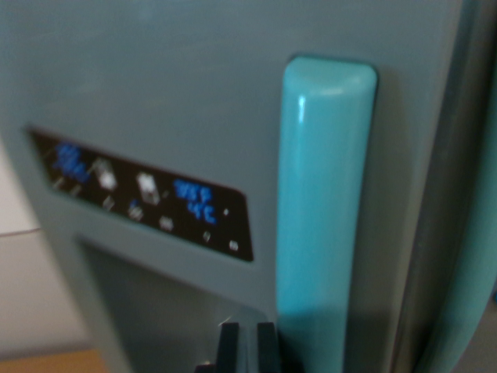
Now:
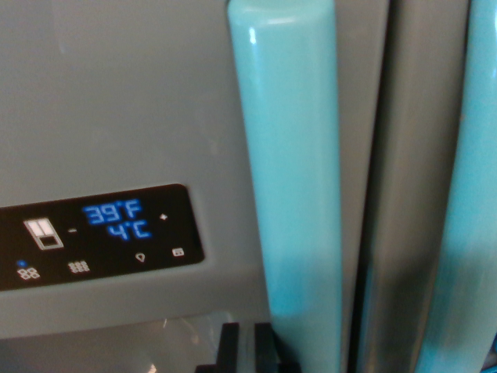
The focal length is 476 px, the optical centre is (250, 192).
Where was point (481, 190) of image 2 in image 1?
out of view
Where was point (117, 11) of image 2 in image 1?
out of view
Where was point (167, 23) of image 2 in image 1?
out of view
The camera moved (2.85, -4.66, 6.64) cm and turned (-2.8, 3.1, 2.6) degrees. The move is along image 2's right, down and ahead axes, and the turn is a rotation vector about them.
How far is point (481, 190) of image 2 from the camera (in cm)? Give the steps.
In image 1: out of view, so can't triangulate
Depth ~ 12.0 cm
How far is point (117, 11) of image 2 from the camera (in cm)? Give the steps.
In image 1: out of view, so can't triangulate
Depth ~ 11.7 cm
